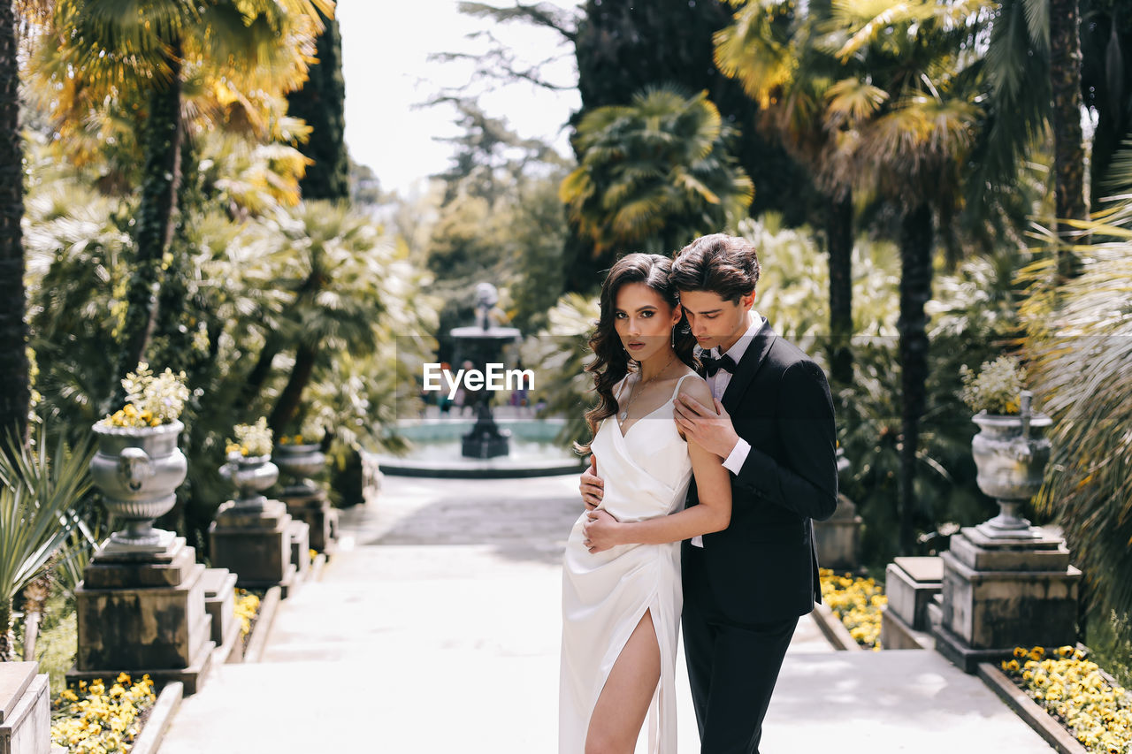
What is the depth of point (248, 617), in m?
6.50
